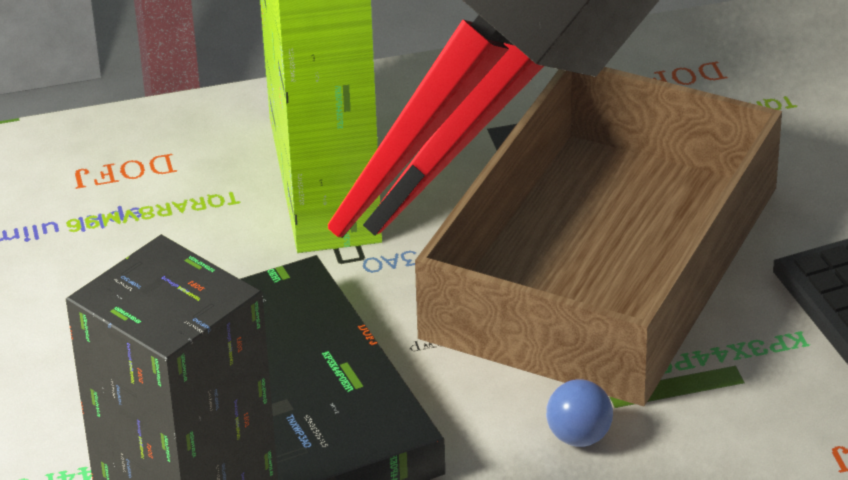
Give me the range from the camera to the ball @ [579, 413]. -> ~1.51 m
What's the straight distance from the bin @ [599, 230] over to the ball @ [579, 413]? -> ~0.21 m
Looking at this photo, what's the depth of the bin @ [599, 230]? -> ~1.69 m
